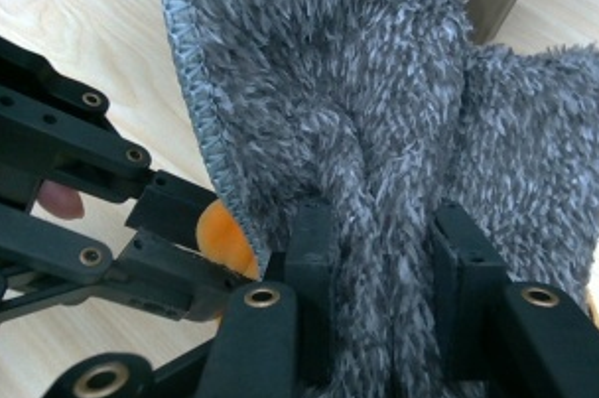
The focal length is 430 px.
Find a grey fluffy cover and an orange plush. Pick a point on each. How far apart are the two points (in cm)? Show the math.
Grey fluffy cover: at (385, 117), depth ≈ 9.6 cm
Orange plush: at (219, 237), depth ≈ 12.6 cm
Gap in the image plane ≈ 5.4 cm
Depth gap = 12.6 - 9.6 = 3.0 cm
Distance = sqrt(gap in the image plane^2 + depth gap^2) = sqrt(5.4^2 + 3.0^2) = 6.2 cm
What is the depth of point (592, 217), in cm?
10.6
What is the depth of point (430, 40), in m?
0.097
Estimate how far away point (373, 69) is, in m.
0.096
